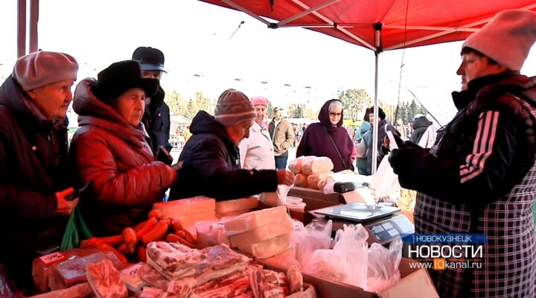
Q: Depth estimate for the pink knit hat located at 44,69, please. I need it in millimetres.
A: Roughly 1809 mm
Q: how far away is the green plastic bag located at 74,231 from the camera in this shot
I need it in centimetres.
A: Roughly 177.2 cm
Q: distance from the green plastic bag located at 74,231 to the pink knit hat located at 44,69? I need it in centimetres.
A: Roughly 59.7 cm
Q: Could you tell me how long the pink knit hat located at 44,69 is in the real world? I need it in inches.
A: Roughly 9.6 in
